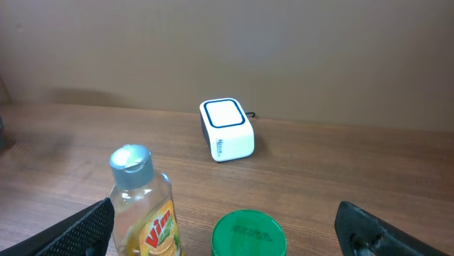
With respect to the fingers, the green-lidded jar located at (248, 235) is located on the right.
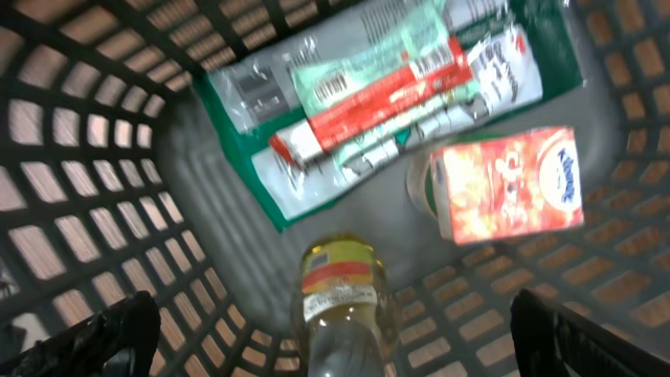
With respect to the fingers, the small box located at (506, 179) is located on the right.
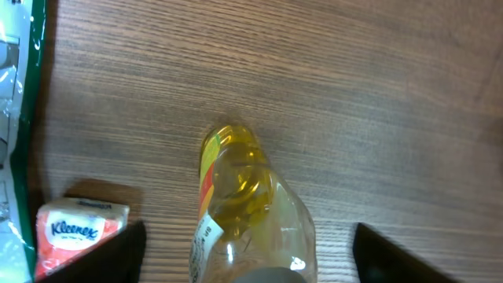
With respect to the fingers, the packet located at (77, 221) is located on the left.
